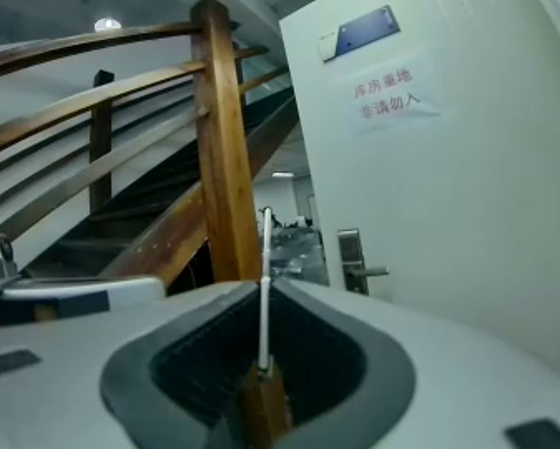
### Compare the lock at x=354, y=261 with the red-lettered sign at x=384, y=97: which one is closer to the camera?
The red-lettered sign

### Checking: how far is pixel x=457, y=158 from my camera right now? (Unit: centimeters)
58.9 cm

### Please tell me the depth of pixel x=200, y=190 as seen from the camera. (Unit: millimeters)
970 mm

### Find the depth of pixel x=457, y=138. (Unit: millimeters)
577 mm

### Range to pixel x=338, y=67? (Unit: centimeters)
70.9 cm

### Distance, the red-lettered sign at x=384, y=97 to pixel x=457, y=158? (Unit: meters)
0.275 m

